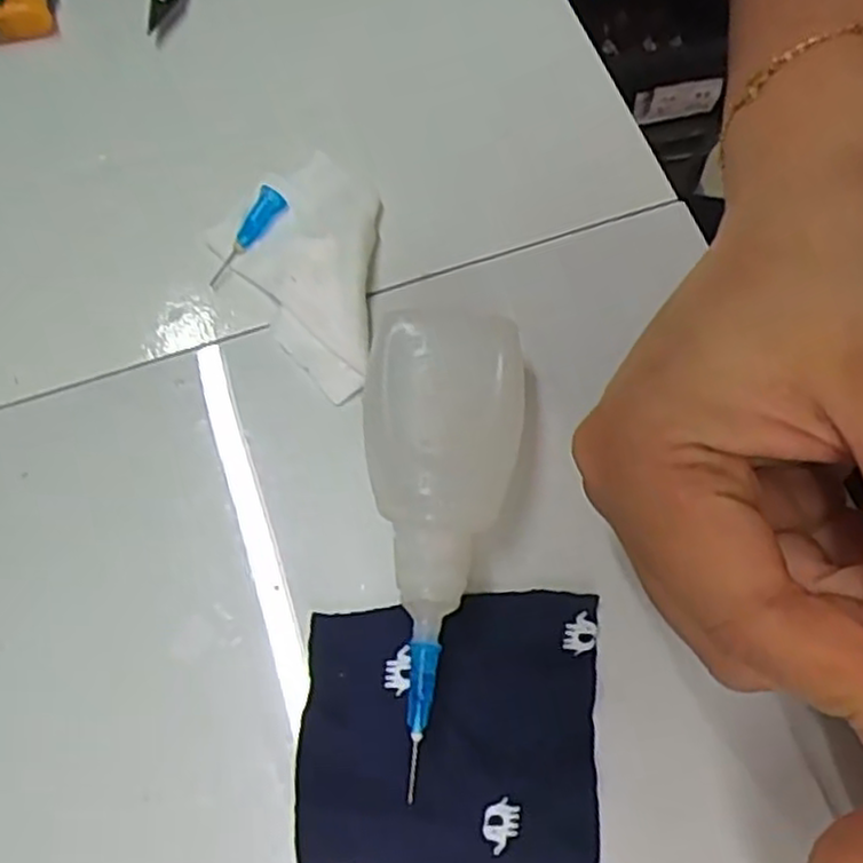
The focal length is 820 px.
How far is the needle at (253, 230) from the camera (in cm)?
21.8
